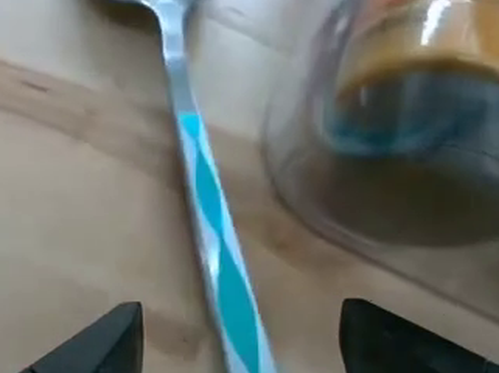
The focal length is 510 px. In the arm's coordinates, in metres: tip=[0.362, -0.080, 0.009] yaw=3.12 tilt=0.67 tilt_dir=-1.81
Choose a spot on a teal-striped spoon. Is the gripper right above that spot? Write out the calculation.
Teal-striped spoon: at (216, 258)
Going straight down, the gripper lands at: (241, 334)
Gap right in the image ≈ -0.006 m
Gap up in the image ≈ 0.019 m
Image right, in the arm's axes = (cos(yaw), sin(yaw)) = (cos(3.12), sin(3.12)) = (-1.000, 0.022)
Image up, in the arm's axes = (-sin(yaw), cos(yaw)) = (-0.022, -1.000)
Move = gap right * image right + gap up * image up = -0.006 * (-1.000, 0.022) + 0.019 * (-0.022, -1.000) = (0.006, -0.019) m
Target = tip + move = (0.362, -0.080) + (0.006, -0.019) = (0.368, -0.099) m
Length of the move = sqrt(0.006^2 + (-0.019)^2) = 0.01992 m
Lined up (within 0.02 m)? 0.01992 < 0.02, so yes
